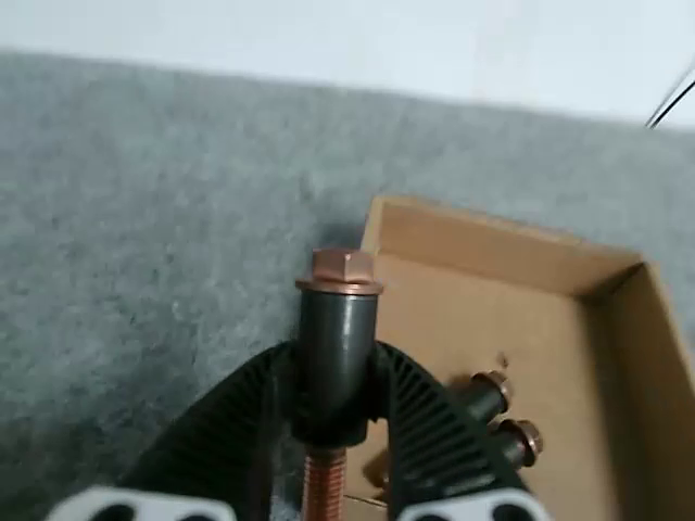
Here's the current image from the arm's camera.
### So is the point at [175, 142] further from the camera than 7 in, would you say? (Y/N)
Y

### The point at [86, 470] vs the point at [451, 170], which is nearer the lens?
point at [86, 470]

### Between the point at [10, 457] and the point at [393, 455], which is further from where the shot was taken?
point at [10, 457]

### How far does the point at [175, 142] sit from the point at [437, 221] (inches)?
7.1

